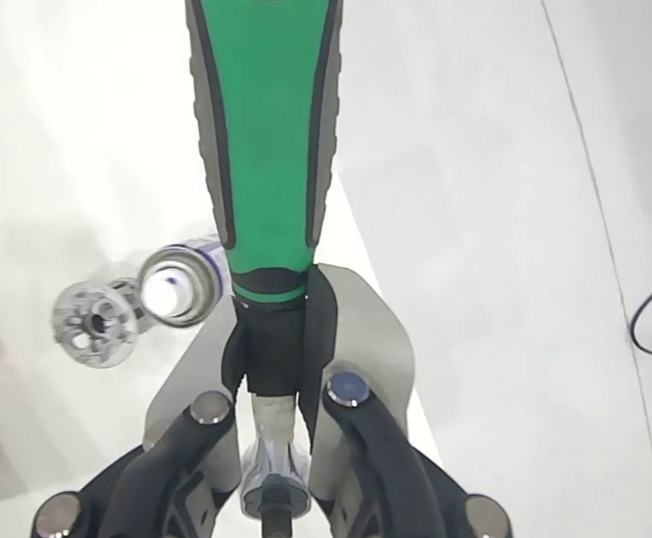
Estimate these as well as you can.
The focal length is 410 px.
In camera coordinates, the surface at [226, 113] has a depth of eight centimetres.
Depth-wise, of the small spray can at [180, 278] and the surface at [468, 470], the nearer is the small spray can at [180, 278].
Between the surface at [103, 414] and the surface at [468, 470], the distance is ninety centimetres.
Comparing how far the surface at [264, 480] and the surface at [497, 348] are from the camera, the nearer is the surface at [264, 480].
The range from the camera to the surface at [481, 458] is ninety-seven centimetres.
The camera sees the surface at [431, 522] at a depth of six centimetres.
